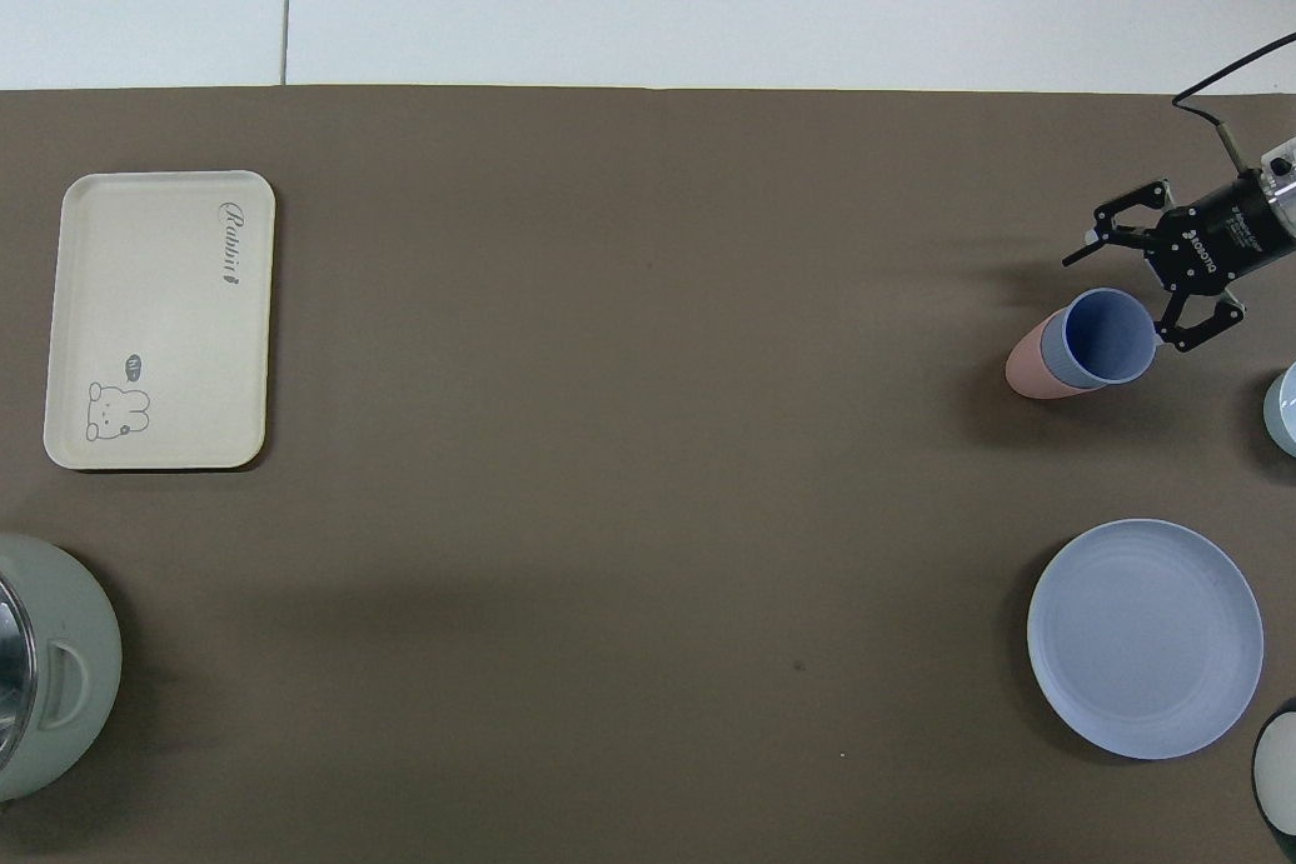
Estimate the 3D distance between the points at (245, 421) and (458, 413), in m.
0.209
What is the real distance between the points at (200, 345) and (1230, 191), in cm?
94.3
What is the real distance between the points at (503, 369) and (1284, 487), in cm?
78.7
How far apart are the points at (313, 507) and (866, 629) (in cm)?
56.0
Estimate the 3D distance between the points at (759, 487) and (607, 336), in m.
0.217
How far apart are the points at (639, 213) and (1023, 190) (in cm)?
39.8
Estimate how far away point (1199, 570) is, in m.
0.836
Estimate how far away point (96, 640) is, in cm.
77.2
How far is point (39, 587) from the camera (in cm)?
74.2
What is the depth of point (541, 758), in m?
0.820
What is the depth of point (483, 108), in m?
0.896
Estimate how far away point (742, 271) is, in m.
0.879
